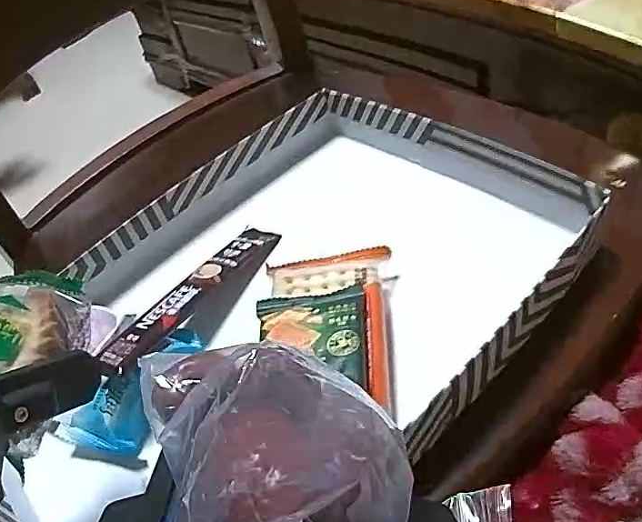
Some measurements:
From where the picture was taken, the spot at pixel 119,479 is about 243 millimetres away.
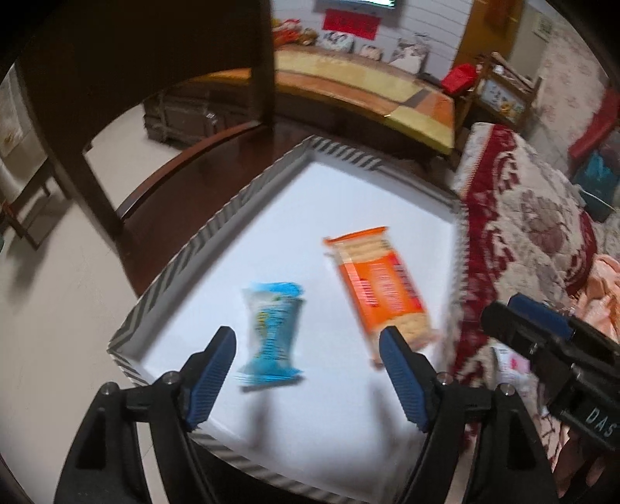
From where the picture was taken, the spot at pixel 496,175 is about 359 millimetres away.
